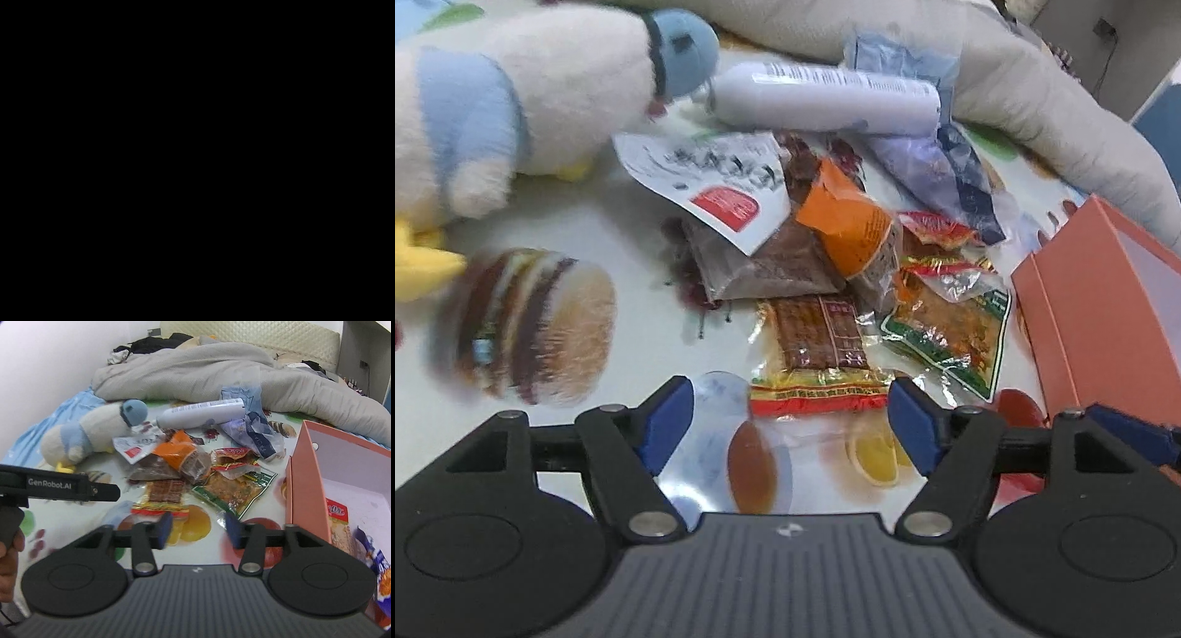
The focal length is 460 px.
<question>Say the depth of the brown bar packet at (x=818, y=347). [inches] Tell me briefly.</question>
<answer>Estimated at 10.8 in.</answer>
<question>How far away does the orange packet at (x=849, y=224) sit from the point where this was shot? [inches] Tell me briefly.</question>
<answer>10.7 in.</answer>
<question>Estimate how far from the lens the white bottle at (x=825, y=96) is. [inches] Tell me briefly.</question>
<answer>Depth: 14.1 in.</answer>
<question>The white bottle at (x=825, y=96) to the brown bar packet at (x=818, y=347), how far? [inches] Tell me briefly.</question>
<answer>About 8.6 in.</answer>
